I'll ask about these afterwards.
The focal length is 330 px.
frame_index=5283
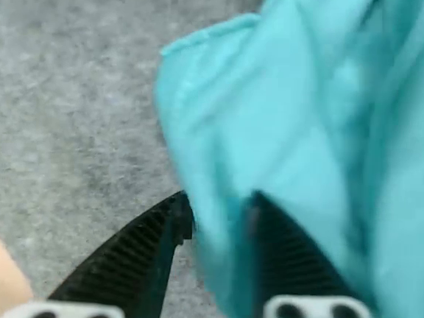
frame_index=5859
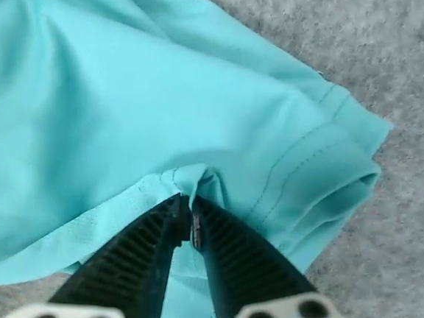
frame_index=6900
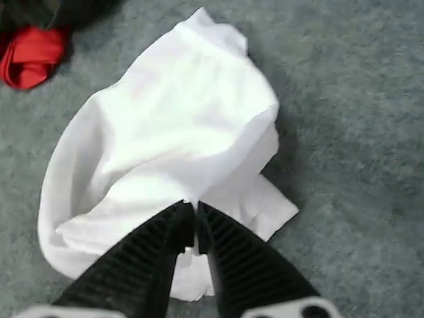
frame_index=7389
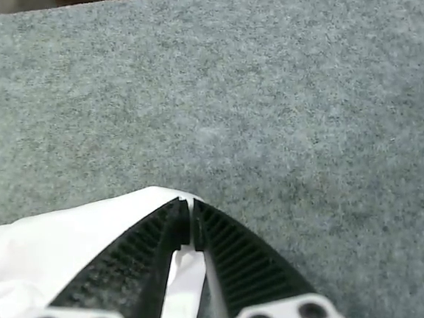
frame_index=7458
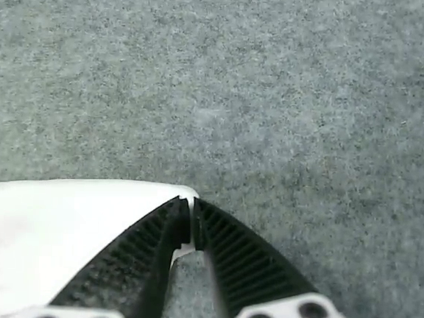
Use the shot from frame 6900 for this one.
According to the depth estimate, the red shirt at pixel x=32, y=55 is 11.1 in from the camera.
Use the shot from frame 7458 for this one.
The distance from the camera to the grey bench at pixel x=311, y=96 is 6.3 in.
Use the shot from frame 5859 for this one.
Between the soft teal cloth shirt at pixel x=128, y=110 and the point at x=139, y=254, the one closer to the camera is the point at x=139, y=254.
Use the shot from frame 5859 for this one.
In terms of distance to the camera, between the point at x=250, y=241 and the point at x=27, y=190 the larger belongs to the point at x=27, y=190.
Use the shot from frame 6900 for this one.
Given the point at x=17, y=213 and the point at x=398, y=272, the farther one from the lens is the point at x=17, y=213.
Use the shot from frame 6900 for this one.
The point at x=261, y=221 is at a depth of 7.7 in.
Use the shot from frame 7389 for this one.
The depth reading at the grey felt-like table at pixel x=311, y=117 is 6.6 in.
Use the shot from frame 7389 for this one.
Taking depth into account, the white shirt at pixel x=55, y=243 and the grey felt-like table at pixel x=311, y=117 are 5.2 in apart.
